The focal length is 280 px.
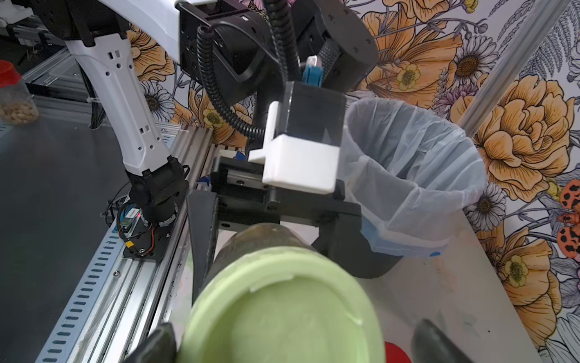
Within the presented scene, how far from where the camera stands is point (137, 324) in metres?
0.448

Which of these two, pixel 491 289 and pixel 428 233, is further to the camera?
pixel 491 289

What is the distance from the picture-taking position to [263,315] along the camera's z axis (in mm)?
87

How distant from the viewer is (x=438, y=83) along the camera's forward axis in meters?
0.699

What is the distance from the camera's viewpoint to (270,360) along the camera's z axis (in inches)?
3.44

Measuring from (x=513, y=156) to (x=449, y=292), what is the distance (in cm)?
33.7

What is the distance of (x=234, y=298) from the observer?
8.0cm

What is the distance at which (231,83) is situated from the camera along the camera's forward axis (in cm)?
21.6

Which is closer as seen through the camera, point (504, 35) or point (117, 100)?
point (117, 100)

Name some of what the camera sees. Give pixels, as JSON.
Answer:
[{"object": "clear liner", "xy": [410, 171]}]

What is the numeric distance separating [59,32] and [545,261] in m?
0.880

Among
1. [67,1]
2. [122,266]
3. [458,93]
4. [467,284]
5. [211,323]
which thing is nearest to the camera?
[211,323]

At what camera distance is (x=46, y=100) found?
76.3cm

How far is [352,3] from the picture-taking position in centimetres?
59.0

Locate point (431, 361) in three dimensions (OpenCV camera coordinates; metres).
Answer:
(0.042, 0.050, 0.082)

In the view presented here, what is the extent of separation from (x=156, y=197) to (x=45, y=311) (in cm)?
22.8

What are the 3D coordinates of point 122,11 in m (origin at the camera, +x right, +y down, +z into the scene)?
(-0.163, -0.155, 0.268)

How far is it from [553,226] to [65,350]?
871 mm
